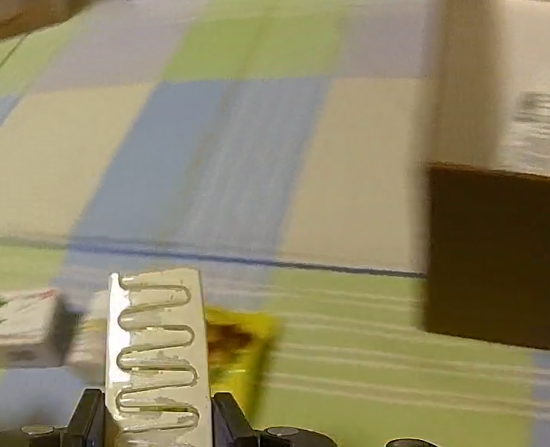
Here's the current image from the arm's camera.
Query: From the camera, how far is point column 416, row 277? Answer in centimeters. Use a full sentence.
Result: From the viewpoint of this photo, point column 416, row 277 is 31.2 cm away.
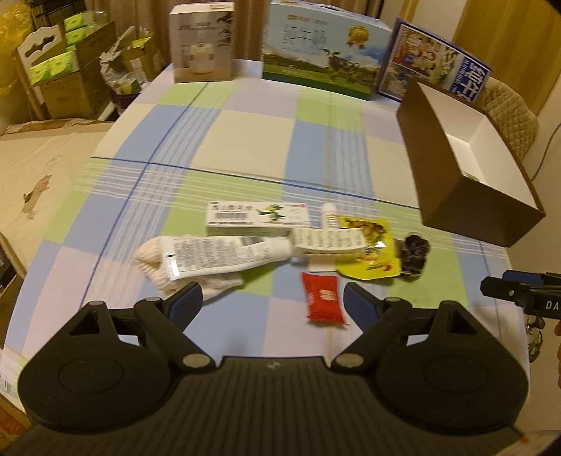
Query: From the camera, how far is point column 305, row 203? Answer in centimeters. Use a full sentence.
Result: From the viewpoint of this photo, point column 305, row 203 is 36.9 cm away.
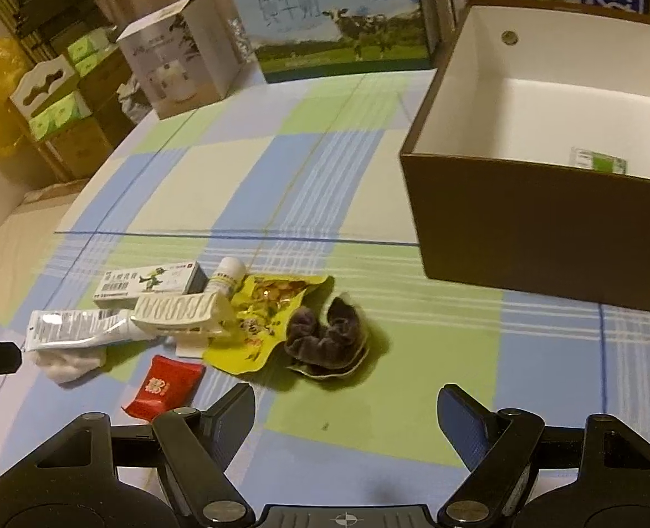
Query: From the camera, how far is point column 54, row 268? Answer in centimeters. Use a full sentence.
Result: From the viewpoint of this photo, point column 54, row 268 is 49.8 cm away.
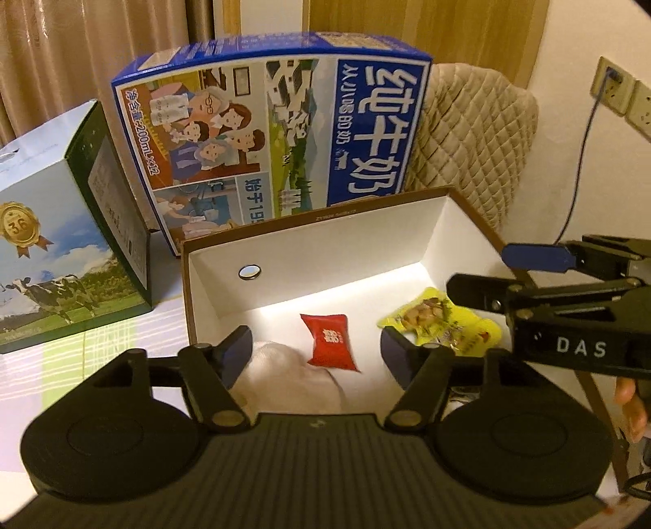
Query: From the camera, how far is point column 115, row 156? Answer in centimeters. Use a full sentence.
Result: From the viewpoint of this photo, point column 115, row 156 is 25.5 cm away.
